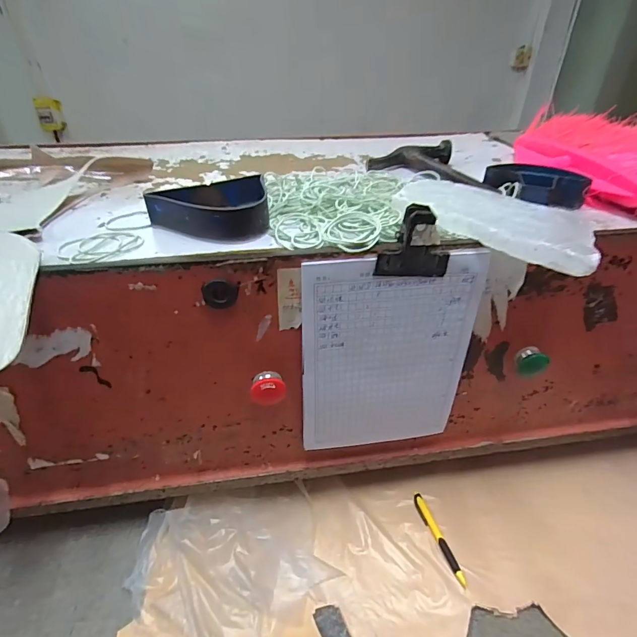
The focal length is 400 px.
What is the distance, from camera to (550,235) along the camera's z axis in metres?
0.364

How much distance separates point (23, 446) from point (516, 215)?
592 mm

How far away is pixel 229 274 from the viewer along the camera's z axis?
1.227 feet

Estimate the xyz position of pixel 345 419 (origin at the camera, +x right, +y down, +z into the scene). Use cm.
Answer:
(3.5, 12.7, 50.5)

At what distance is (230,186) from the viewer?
17.90 inches

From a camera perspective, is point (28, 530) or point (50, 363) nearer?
point (50, 363)

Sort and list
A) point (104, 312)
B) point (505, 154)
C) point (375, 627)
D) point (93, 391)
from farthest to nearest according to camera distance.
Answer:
point (505, 154) → point (375, 627) → point (93, 391) → point (104, 312)

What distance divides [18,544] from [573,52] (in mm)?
3016

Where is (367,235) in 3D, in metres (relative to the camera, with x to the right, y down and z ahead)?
(0.049, -0.083, 0.401)

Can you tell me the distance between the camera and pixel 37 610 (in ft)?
1.644

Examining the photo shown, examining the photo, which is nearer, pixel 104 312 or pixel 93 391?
pixel 104 312

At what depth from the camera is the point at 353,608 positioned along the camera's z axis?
0.505 metres

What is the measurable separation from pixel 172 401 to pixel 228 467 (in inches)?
5.48

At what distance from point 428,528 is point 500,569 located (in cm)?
10.1

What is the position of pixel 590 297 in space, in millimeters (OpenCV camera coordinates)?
(313, -24, 461)

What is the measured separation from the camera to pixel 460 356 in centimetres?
46.9

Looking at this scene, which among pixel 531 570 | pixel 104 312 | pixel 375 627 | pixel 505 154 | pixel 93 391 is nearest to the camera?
pixel 104 312

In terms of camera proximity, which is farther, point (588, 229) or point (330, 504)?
point (330, 504)

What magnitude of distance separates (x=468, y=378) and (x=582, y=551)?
1.039ft

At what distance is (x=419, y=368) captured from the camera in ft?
1.557

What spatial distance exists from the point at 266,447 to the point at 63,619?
318 mm

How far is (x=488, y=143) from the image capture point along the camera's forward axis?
0.751m

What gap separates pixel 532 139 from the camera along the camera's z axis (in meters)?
0.628
